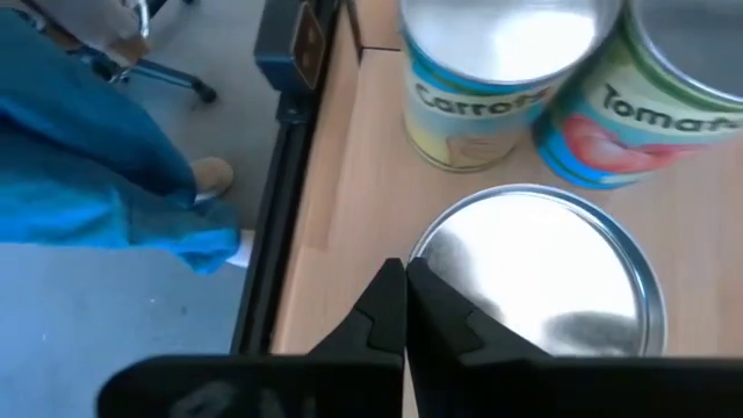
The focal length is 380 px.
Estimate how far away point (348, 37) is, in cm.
27.9
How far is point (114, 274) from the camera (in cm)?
115.2
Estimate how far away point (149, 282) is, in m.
1.135
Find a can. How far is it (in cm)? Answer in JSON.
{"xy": [525, 247], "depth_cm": 11.6}
